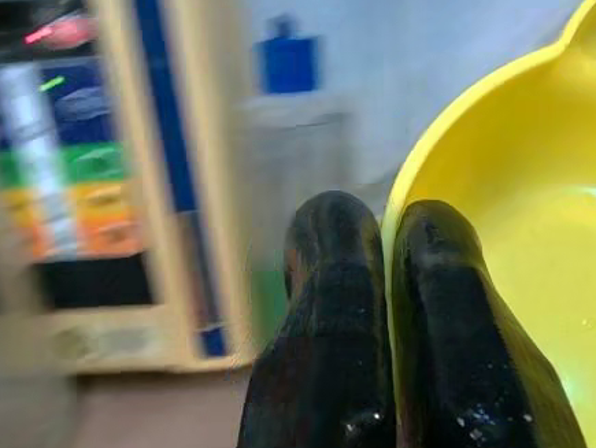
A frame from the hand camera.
From the camera's viewpoint, is the spot at pixel (329, 213) closer in than the spot at pixel (254, 203)? True or false? True
What's the depth of the spot at pixel (39, 313) in this frame? Tell me briefly. About 302 mm.
Tell me the distance from the camera to the spot at pixel (70, 232). Tell me briefly. Approximately 289 mm.
How far back from the lens is the spot at pixel (176, 158)? Answer in a sentence. The depth is 272 mm.
What distance separates the spot at pixel (421, 143) from the camera? Tell me briefly. Roughly 100 mm.
How far does the spot at pixel (70, 232) sit from the spot at pixel (176, 158)? Tell me briefly. Just about 69 mm.
Next, the distance between the spot at pixel (421, 143) and the spot at pixel (39, 313). Tell me briefly. Just about 263 mm.
